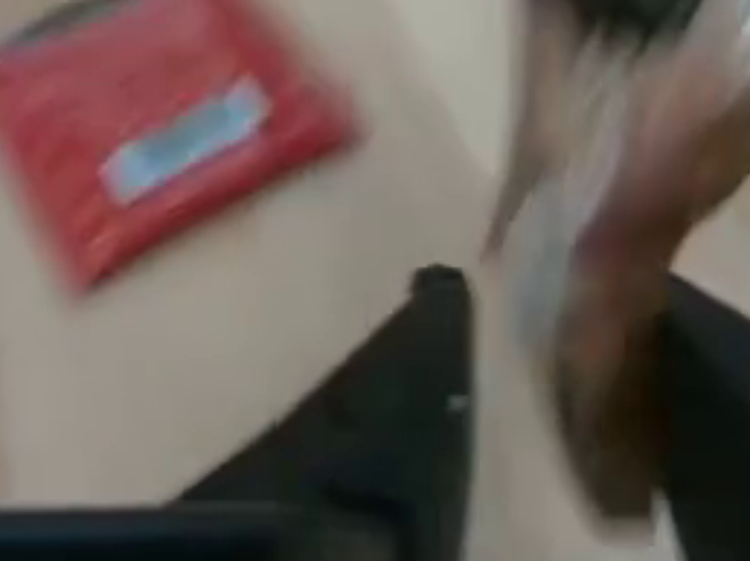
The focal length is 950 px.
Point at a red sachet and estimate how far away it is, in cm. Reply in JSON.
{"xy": [155, 109], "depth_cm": 19.8}
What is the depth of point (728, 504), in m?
0.078
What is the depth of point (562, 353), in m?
0.096
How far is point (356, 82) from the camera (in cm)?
20.7
